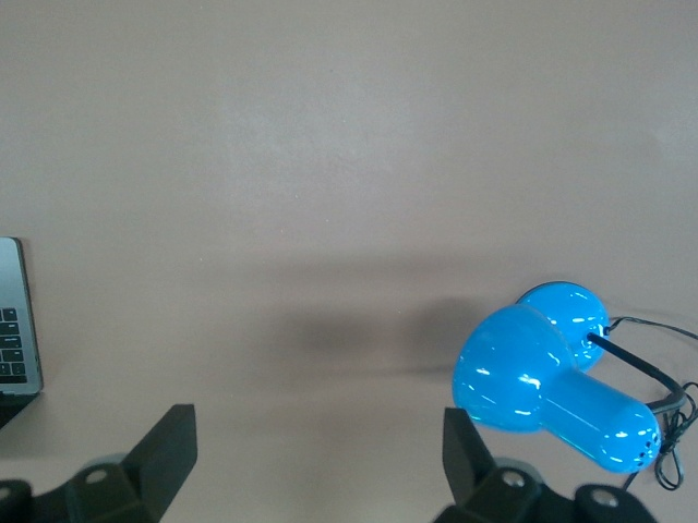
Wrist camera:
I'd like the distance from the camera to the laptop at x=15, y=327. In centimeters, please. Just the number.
54.2
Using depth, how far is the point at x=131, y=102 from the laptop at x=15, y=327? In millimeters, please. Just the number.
327
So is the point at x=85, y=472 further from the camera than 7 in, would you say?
no
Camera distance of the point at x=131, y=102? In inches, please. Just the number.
20.0
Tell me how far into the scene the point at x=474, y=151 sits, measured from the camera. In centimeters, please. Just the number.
52.7
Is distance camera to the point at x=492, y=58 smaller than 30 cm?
no
